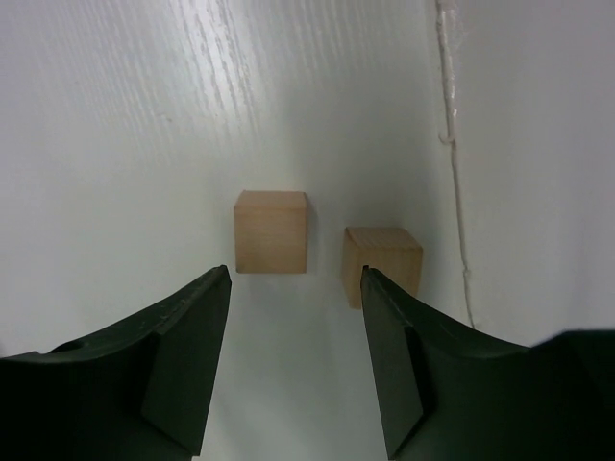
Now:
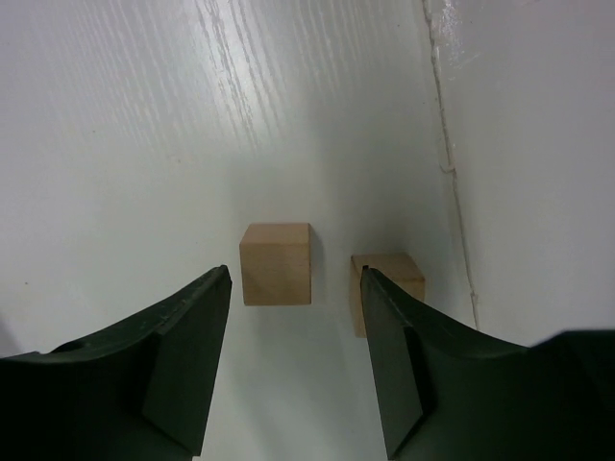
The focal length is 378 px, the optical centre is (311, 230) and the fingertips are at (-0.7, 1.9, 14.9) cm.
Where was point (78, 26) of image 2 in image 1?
out of view
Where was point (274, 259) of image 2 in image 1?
[267, 227]
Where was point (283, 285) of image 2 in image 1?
[277, 253]
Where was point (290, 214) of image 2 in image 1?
[285, 183]
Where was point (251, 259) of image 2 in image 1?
[244, 226]
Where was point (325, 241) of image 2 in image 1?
[320, 211]
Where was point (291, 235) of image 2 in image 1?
[286, 204]
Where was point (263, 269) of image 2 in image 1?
[257, 237]
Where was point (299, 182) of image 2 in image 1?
[296, 150]
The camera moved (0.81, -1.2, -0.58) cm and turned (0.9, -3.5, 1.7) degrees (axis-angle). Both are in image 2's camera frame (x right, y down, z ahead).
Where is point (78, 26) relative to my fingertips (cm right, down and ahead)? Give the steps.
Match in image 1: out of view, so can't triangulate
Depth ~ 15.7 cm
Right of the camera ~ -9.8 cm
Down from the camera ~ -8.6 cm
From the fingertips = (right, down, depth) - fingertips = (-9.8, -8.6, 15.7) - (-0.7, 1.9, 14.9) = (-9.1, -10.5, 0.8) cm
Would closing now pinch that exact spot? no
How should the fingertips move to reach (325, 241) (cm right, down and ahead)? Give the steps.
Match in image 1: (320, 211)
Lens distortion: small
With the camera's turn undone = (320, 211) rotated by (-0.9, 3.5, -1.7) degrees = (343, 216)
Parallax in y = 216 - 241 = -25 px
Pixels from centre = 216 - 230 = -14 px
Depth = (focal length * move down - pixels from centre * move ahead) / parallax = (378 * (-1.2) - (-14) * (-0.58)) / (-25) = (-453.6 - 8.12) / (-25) = -461.72 / (-25) = 18.5 cm
Right of the camera = (x - centre x) * depth / focal length = (325 - 311) * 18.5 / 378 = 0.7 cm
Down from the camera = (y - centre y) * depth / focal length = (241 - 230) * 18.5 / 378 = 0.5 cm
From the fingertips = (right, down, depth) - fingertips = (0.7, 0.5, 18.5) - (-0.7, 1.9, 14.9) = (1.4, -1.4, 3.6) cm
Would closing now pinch that exact spot? no
